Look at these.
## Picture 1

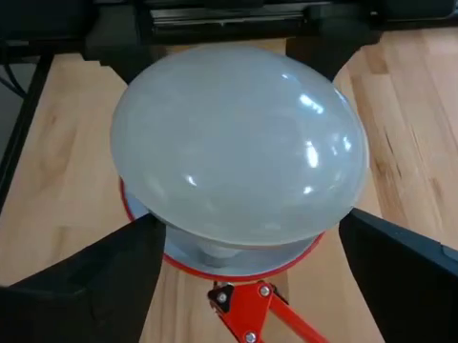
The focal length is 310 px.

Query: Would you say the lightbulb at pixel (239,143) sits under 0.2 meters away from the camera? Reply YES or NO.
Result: YES
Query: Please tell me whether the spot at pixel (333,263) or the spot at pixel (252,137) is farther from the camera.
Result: The spot at pixel (333,263)
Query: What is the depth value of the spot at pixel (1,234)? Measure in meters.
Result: 0.315 meters
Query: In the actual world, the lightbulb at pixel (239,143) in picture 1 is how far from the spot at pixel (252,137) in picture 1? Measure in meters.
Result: 0.004 meters
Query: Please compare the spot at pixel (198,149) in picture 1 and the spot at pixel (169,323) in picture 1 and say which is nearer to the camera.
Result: The spot at pixel (198,149) in picture 1
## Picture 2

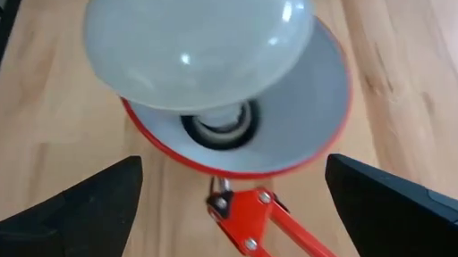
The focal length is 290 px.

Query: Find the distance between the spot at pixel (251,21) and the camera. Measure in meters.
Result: 0.106 meters
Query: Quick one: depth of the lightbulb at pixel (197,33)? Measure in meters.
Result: 0.106 meters
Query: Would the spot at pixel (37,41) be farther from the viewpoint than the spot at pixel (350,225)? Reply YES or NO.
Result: YES
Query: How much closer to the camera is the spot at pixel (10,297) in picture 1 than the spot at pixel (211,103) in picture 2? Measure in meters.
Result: 0.063 meters
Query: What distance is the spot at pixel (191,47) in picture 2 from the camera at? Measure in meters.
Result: 0.105 meters
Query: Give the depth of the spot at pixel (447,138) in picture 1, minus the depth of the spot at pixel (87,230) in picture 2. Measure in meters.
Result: 0.250 meters
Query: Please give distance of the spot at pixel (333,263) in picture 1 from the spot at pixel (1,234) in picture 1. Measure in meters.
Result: 0.326 meters
